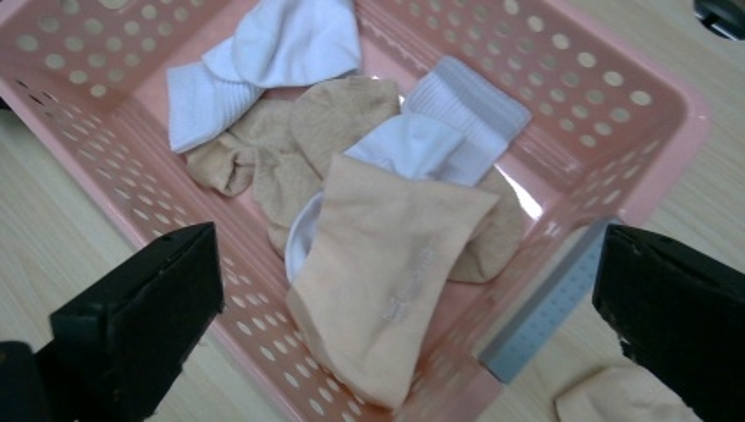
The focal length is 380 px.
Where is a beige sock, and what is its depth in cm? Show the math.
Location: (396, 222)
Endpoints: (347, 384), (414, 181)
Span in the image = √((414 - 347)² + (384 - 181)²) = 214 px
Physical span ≈ 10.5 cm
Depth = focal length × physical span / span in the image = 380 × 10.5 / 214 = 18.6 cm
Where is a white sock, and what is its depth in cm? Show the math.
Location: (454, 95)
Endpoints: (417, 87), (498, 157)
Span in the image = √((498 - 417)² + (157 - 87)²) = 107 px
Physical span ≈ 6.7 cm
Depth = focal length × physical span / span in the image = 380 × 6.7 / 107 = 23.8 cm
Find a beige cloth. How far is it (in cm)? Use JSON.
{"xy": [622, 394], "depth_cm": 21.3}
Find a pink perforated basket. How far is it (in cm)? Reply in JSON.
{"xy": [598, 157], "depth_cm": 21.9}
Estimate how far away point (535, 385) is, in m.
0.217
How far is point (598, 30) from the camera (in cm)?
16.8
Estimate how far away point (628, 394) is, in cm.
21.2
